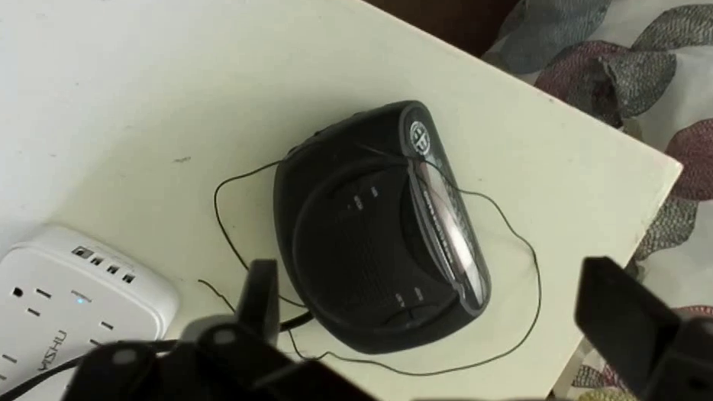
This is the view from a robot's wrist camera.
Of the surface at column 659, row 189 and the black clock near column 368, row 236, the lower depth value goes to the black clock near column 368, row 236.
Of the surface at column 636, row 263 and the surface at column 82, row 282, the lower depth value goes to the surface at column 82, row 282.
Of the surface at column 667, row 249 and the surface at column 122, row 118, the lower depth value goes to the surface at column 122, row 118.
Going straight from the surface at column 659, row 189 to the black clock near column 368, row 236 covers 19.0 centimeters.
